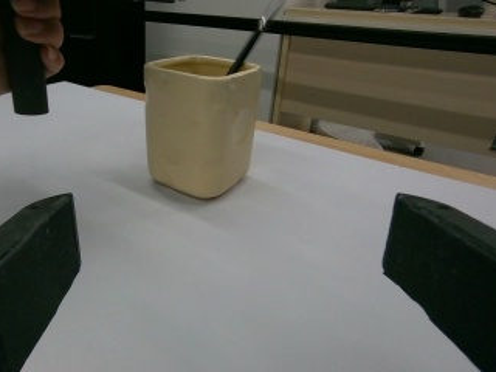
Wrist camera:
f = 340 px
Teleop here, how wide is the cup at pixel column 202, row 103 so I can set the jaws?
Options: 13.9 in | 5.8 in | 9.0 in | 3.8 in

3.8 in

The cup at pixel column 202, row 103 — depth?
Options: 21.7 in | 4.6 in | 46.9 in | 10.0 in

10.0 in

